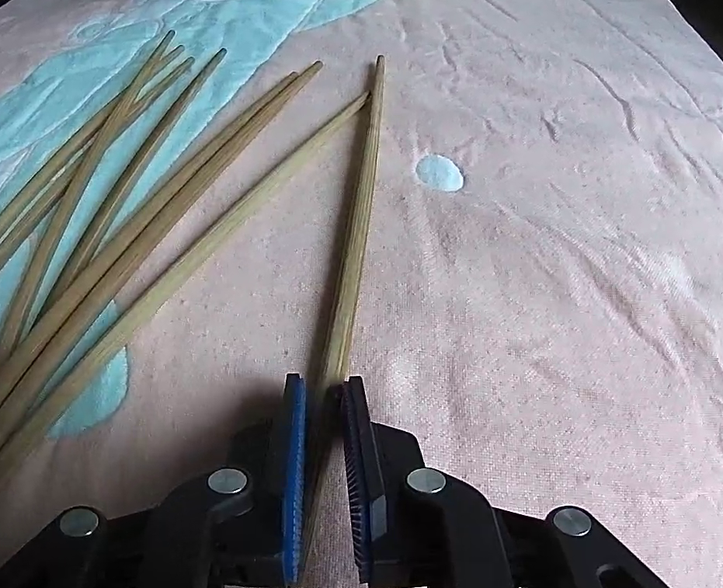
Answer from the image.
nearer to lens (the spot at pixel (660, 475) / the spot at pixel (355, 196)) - The spot at pixel (660, 475).
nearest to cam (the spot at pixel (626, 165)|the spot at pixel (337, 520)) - The spot at pixel (337, 520).
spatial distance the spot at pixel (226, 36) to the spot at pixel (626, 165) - 24 centimetres.
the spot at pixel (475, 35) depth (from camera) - 26 centimetres.
